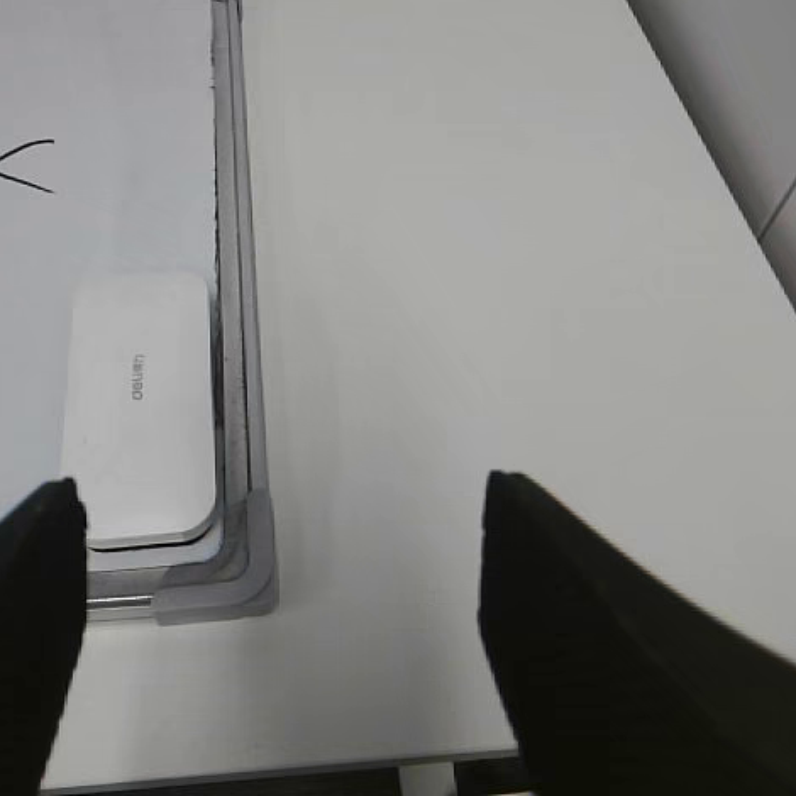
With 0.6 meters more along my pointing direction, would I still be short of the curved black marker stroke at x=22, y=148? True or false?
False
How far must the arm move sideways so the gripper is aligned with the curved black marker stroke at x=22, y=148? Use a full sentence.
With respect to the gripper tips, the lateral displacement of the curved black marker stroke at x=22, y=148 is 141 millimeters to the left.
